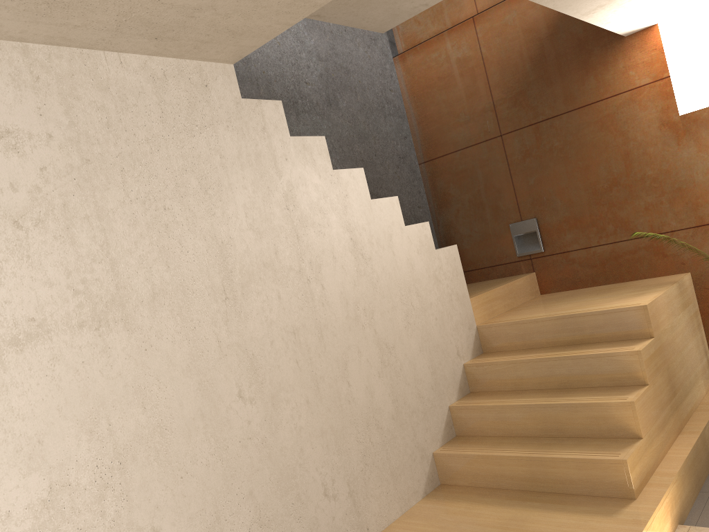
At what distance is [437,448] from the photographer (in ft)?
11.3

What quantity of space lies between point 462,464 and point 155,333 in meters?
1.83

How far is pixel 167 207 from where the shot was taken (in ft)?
7.97

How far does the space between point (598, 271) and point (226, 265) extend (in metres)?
2.91

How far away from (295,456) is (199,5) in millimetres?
1850

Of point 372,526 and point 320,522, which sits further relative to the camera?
point 372,526

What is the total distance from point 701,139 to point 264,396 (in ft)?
10.3

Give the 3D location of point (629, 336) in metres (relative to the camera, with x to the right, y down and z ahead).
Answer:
(1.50, 0.38, 3.35)

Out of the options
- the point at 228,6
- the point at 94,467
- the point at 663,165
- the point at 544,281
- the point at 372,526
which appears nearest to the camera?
the point at 94,467

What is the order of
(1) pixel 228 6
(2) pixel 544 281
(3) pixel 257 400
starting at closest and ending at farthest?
1. (1) pixel 228 6
2. (3) pixel 257 400
3. (2) pixel 544 281

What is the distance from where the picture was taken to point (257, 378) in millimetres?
2611

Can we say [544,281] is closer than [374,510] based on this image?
No

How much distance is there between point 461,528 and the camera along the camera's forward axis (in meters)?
2.83

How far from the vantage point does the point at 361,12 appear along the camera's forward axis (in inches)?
132

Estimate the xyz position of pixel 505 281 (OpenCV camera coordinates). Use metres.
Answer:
(1.11, 0.12, 4.54)

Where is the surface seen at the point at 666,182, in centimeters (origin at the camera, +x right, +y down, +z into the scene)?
(204, -55, 401)

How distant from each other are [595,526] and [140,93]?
2567mm

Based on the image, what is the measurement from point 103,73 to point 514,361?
101 inches

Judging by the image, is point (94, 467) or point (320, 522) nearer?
point (94, 467)

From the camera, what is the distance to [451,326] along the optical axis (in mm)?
3741

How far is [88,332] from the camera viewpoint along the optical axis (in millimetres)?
2116

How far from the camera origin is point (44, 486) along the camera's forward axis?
1.93 meters

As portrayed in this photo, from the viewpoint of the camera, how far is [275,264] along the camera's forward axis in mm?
2791
